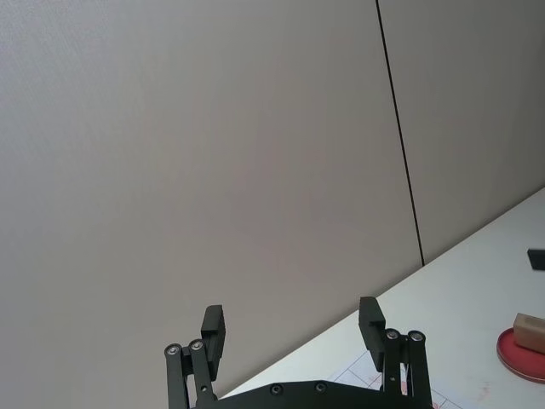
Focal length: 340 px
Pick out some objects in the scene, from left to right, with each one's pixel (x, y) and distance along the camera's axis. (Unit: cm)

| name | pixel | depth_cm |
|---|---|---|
| brown wooden block | [529, 331] | 33.3 |
| red plate | [530, 365] | 33.6 |

